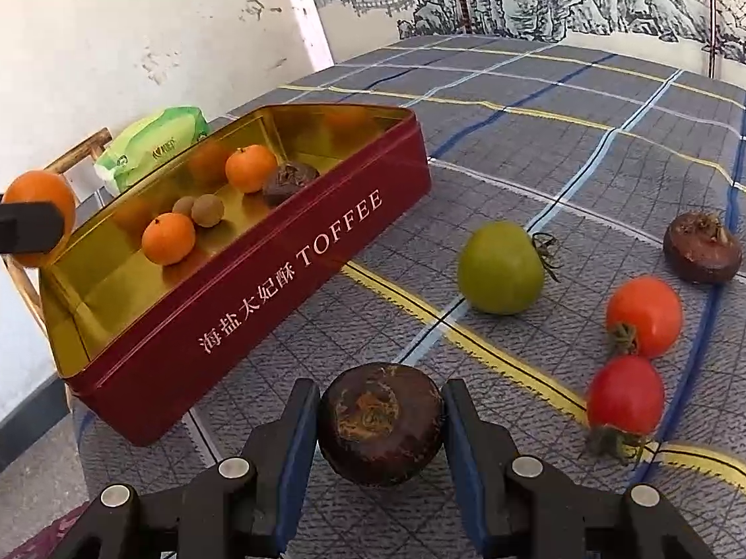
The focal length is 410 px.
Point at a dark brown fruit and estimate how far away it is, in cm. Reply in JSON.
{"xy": [379, 432], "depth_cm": 10.2}
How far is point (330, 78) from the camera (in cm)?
55.7
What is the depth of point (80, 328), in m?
0.234
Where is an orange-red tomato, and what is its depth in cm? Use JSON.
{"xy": [644, 313], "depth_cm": 12.2}
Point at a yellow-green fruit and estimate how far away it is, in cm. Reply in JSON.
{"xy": [500, 268], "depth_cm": 14.9}
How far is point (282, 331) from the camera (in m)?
0.191
